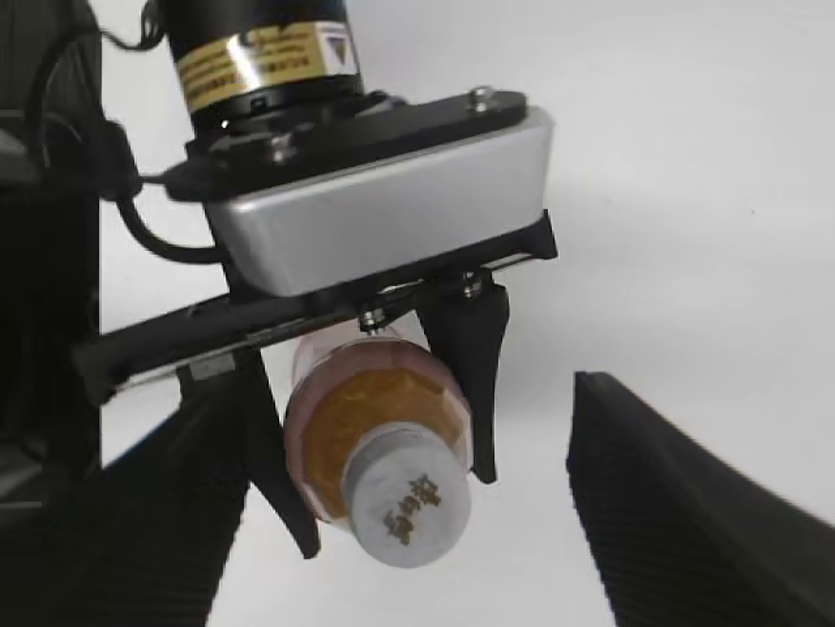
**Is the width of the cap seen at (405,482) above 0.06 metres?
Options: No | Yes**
No

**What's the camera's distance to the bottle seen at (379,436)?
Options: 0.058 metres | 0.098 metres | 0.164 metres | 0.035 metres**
0.164 metres

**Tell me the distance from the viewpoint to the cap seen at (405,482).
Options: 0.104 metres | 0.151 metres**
0.151 metres

